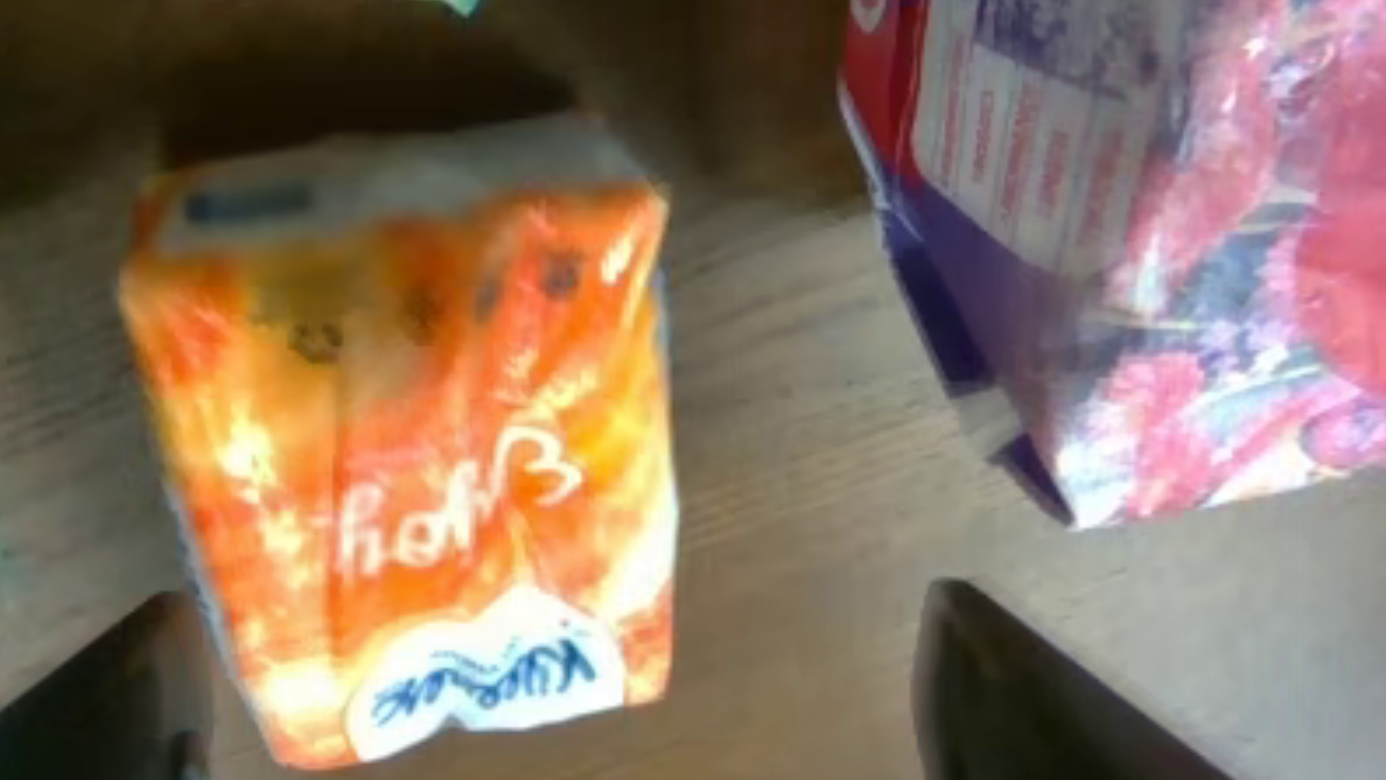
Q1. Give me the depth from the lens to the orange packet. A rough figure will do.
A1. Looks like 10 cm.

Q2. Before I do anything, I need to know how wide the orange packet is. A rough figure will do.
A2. Something like 5 cm.

